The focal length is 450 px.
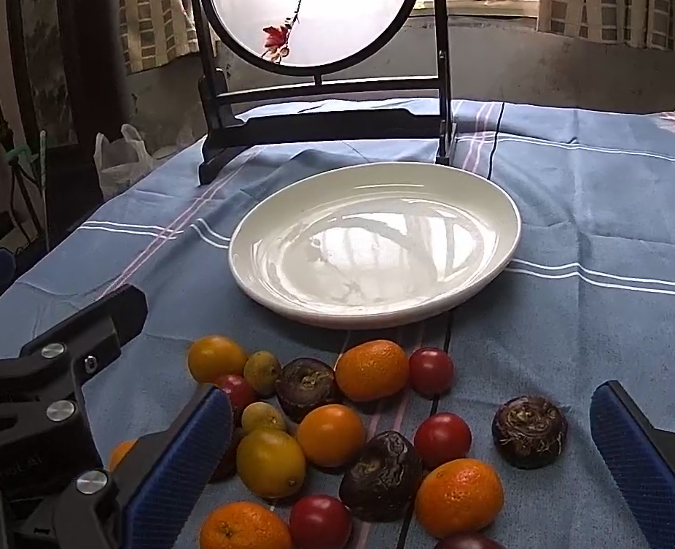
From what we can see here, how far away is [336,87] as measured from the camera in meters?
0.560

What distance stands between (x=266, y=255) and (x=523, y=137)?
1.351 ft

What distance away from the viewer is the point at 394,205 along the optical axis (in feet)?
1.505

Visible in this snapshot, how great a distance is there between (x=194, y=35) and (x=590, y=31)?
1.056 m

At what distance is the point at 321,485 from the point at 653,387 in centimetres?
21.4

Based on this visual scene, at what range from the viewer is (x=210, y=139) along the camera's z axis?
633mm

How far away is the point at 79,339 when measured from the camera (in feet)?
0.386

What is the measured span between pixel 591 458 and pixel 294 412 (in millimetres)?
174

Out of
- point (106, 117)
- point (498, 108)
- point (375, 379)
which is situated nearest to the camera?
point (375, 379)

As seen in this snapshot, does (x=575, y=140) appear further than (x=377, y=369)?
Yes

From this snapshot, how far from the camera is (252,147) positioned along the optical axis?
0.720m

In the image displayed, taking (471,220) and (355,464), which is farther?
(471,220)

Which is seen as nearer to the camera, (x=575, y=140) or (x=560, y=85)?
(x=575, y=140)

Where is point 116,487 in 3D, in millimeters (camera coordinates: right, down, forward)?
(-45, 41, 74)

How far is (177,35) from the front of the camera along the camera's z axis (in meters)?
1.117

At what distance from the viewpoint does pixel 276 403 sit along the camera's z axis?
0.931 feet

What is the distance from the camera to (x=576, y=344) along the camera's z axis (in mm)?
273

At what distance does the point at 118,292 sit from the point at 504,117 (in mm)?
663

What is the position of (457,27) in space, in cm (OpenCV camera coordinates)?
(30.2, -66.7, 104.8)

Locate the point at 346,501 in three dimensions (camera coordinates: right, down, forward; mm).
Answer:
(1, 112, 203)

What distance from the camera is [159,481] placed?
0.079m

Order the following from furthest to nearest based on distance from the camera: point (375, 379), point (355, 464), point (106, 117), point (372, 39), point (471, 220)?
1. point (106, 117)
2. point (372, 39)
3. point (471, 220)
4. point (375, 379)
5. point (355, 464)

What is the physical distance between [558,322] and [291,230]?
0.881ft
